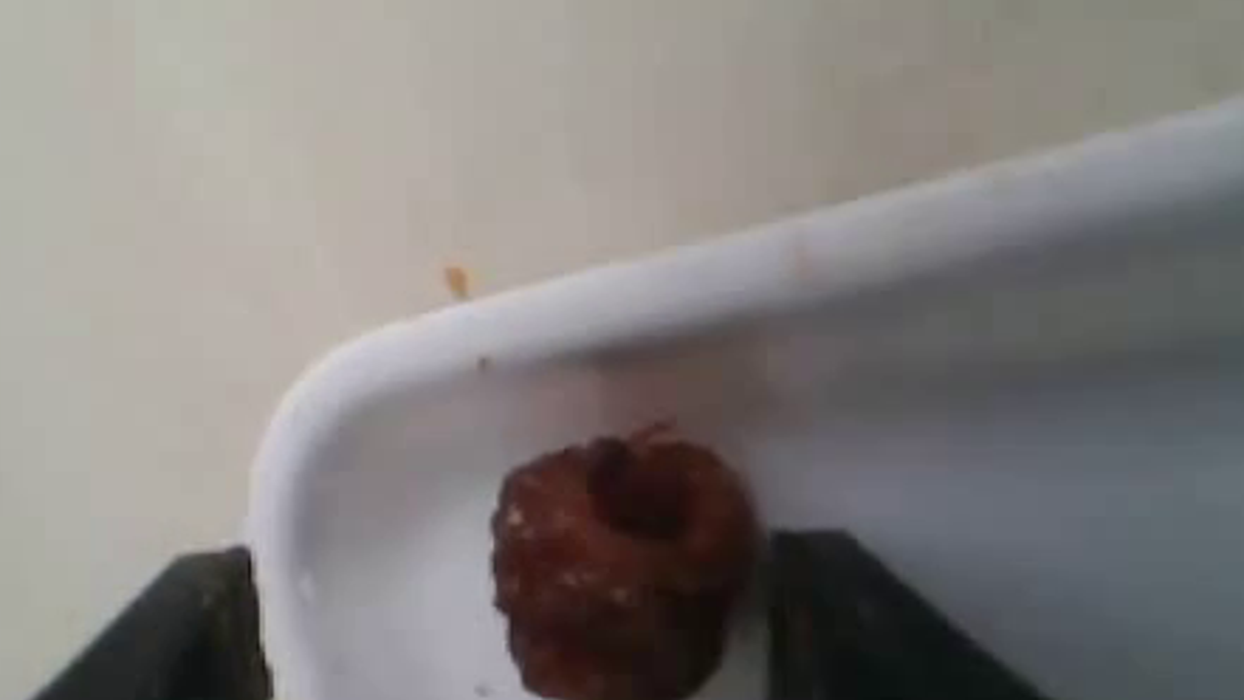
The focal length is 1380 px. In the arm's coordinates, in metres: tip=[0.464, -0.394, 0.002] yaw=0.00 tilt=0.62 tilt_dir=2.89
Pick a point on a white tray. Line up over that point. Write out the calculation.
White tray: at (779, 266)
Going straight down, the gripper lands at: (514, 641)
Gap right in the picture ≈ 0.015 m
Gap up in the picture ≈ 0.032 m
Picture right, in the arm's axes = (cos(yaw), sin(yaw)) = (cos(0.00), sin(0.00)) = (1.000, 0.000)
Picture up, in the arm's axes = (-sin(yaw), cos(yaw)) = (0.000, 1.000)
Move = gap right · picture right + gap up · picture up = 0.015 · (1.000, 0.000) + 0.032 · (0.000, 1.000) = (0.015, 0.032) m
New position = tip + move = (0.464, -0.394) + (0.015, 0.032) = (0.479, -0.362) m
Length of the move = √(0.015² + 0.032²) = 0.035 m
Lined up already (within 0.02 m)? 0.035 ≥ 0.02, so no
